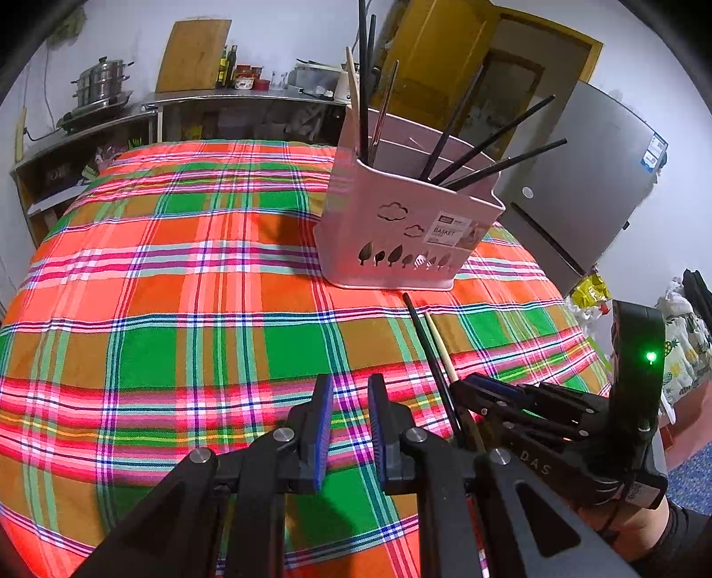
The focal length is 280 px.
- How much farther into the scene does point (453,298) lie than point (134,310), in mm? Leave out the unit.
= 124
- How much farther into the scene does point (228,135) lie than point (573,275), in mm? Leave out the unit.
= 308
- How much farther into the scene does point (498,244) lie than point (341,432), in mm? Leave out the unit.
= 261
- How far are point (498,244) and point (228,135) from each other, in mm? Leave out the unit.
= 1469
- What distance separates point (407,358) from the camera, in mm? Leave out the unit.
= 206
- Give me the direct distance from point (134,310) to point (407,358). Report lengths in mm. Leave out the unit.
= 215
